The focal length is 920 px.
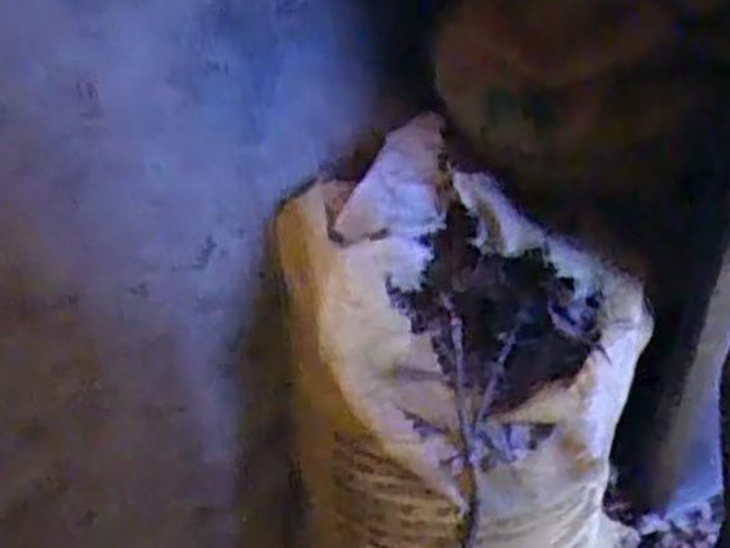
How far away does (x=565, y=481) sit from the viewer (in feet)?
3.22

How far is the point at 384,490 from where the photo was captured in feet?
3.27

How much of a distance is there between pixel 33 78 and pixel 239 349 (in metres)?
0.36

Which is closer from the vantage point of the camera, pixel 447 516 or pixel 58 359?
pixel 58 359

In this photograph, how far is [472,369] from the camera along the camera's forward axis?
96.4 centimetres

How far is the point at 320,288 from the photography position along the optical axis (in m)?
0.92

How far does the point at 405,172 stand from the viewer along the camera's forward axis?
1.03m

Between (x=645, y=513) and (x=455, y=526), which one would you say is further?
(x=645, y=513)

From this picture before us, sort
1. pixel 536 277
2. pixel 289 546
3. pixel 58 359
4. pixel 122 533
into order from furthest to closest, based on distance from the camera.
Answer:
pixel 289 546
pixel 122 533
pixel 536 277
pixel 58 359

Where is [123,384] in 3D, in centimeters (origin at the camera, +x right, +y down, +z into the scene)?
(-24.4, 11.3, 95.9)

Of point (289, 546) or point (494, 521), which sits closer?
point (494, 521)

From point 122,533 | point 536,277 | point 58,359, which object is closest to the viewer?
point 58,359

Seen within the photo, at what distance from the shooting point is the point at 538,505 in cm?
99.9

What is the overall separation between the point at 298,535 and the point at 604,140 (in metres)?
0.64

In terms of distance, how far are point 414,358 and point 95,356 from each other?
0.31m

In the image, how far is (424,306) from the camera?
995 millimetres

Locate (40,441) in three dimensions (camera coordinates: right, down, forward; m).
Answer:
(-0.315, 0.164, 0.924)

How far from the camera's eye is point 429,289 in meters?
1.00

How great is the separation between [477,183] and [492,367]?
20.2 cm

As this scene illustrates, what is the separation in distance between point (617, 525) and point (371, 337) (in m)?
0.56

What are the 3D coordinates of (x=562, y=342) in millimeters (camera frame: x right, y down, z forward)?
(206, 72, 946)

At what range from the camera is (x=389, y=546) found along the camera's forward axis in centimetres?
104.5

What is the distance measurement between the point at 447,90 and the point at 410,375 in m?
0.36
